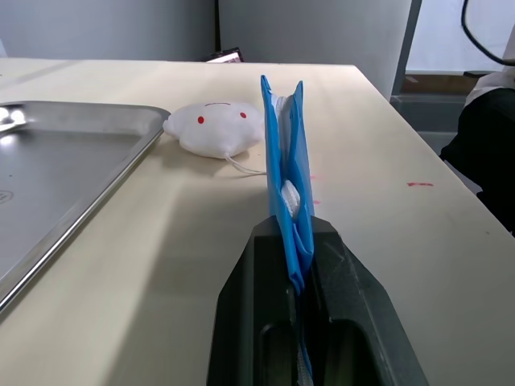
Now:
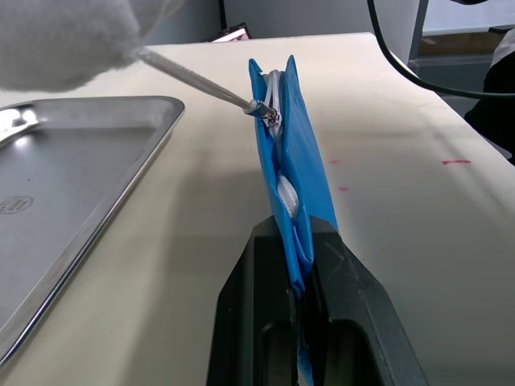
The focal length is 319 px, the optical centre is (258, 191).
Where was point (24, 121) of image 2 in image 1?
[12, 120]
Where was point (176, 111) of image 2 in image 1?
[162, 121]
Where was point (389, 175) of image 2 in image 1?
[359, 193]
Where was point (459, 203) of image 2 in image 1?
[421, 221]
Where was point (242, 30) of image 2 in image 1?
[235, 54]
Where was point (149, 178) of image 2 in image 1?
[131, 181]
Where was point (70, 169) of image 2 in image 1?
[54, 168]
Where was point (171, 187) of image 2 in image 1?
[152, 192]
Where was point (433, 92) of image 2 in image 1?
[406, 122]
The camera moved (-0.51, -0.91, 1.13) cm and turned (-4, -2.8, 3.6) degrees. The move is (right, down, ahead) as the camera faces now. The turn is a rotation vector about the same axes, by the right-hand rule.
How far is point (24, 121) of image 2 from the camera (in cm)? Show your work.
Same point in image 1: (12, 120)
Lens distortion: small
With the camera's turn undone = (12, 120) rotated by (4, 2.8, -3.6) degrees = (28, 114)
Disparity in y = 114 - 121 = -7 px, too small to triangulate
Depth by eye ~ 31.7 cm
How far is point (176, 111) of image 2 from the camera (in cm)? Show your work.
Same point in image 1: (162, 121)
Lens distortion: small
With the camera's turn undone = (162, 121) rotated by (4, 2.8, -3.6) degrees = (172, 104)
Disparity in y = 104 - 111 = -7 px, too small to triangulate
Depth by eye ~ 29.4 cm
